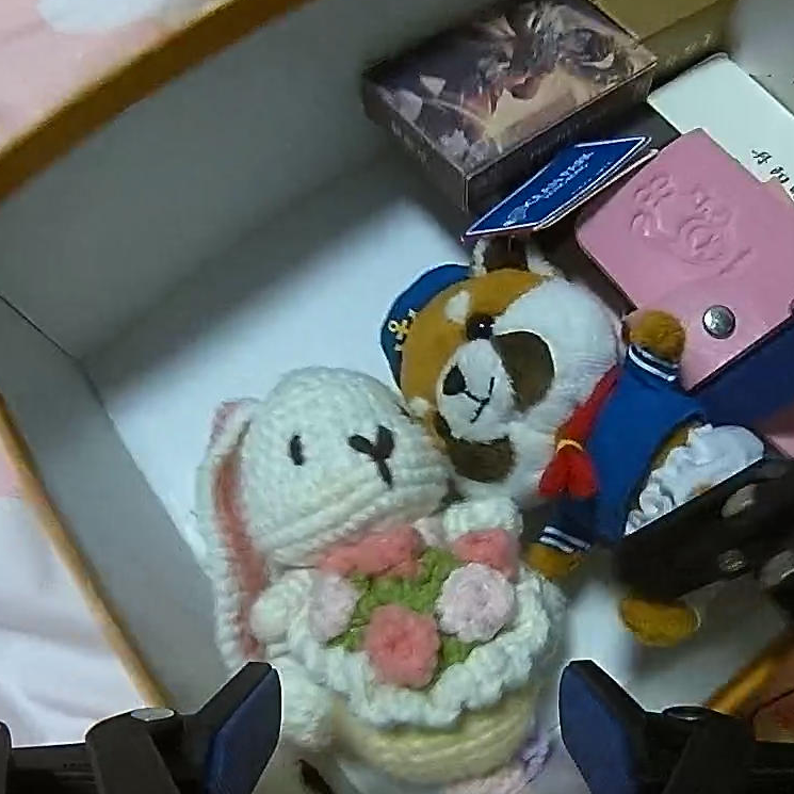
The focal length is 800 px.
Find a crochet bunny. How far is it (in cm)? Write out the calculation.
Location: (323, 493)
Endpoints: (211, 440), (526, 740)
Apparent span = √((526 − 211)² + (740 − 440)²) = 435 px
True span ≈ 11.6 cm
Depth = focal length × true span ÷ apparent span = 800 × 11.6 ÷ 435 = 21.3 cm
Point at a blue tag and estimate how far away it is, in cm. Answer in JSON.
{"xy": [578, 171], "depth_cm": 23.5}
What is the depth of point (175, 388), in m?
0.278
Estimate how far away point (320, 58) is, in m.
0.225
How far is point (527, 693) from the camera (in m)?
0.188
